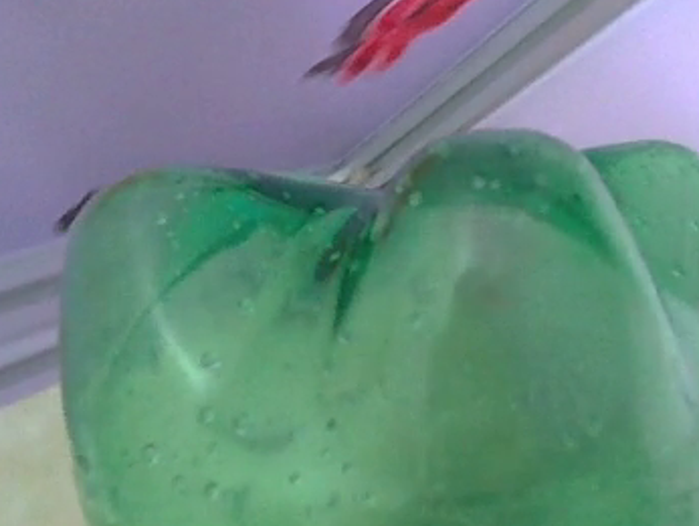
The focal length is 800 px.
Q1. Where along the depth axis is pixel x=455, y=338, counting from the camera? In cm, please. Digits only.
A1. 6.5

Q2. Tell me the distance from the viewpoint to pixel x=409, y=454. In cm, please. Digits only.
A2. 6.4

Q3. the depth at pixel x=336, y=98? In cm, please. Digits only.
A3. 43.6

